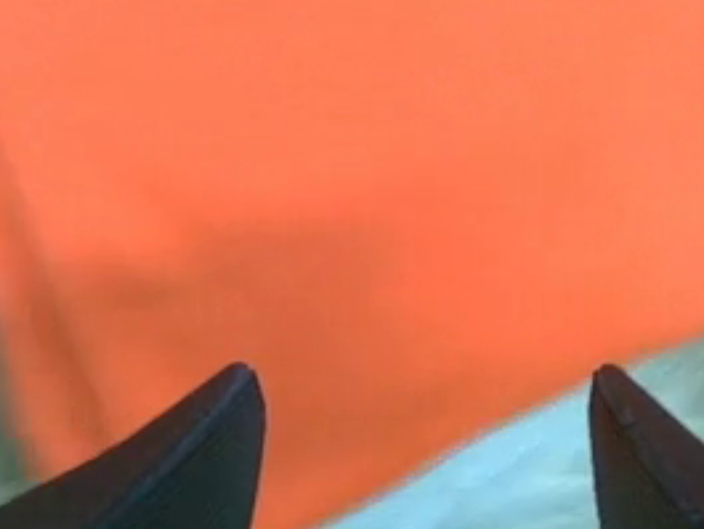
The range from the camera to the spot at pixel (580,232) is 27.9 cm.
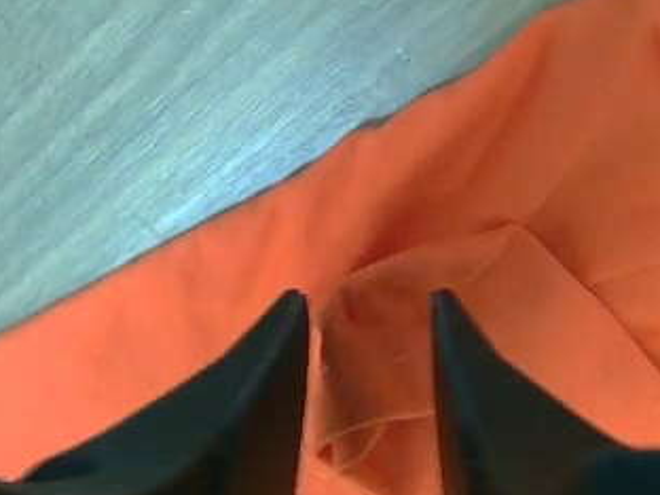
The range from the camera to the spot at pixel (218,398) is 9.9 cm.
